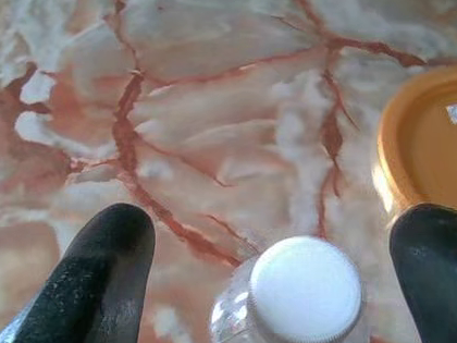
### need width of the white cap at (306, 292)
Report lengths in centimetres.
2.7 cm

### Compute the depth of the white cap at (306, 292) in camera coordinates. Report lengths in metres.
0.109 m

